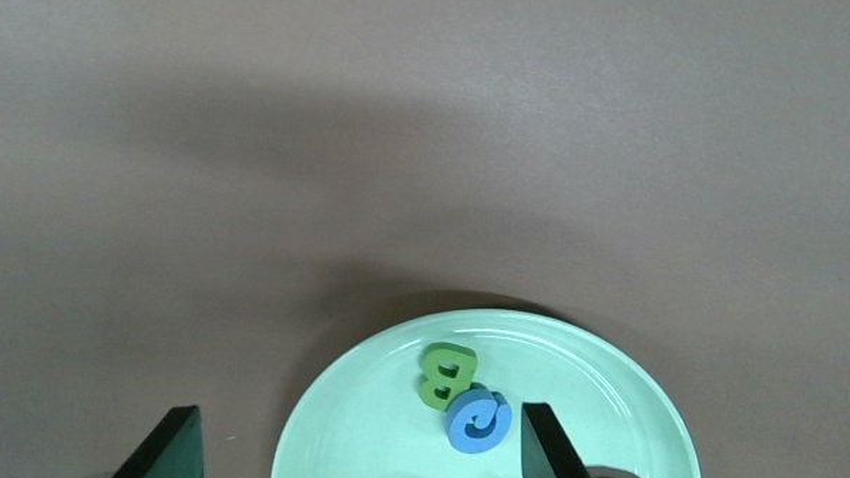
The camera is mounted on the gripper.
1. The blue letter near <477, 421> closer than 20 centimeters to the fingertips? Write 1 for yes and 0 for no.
1
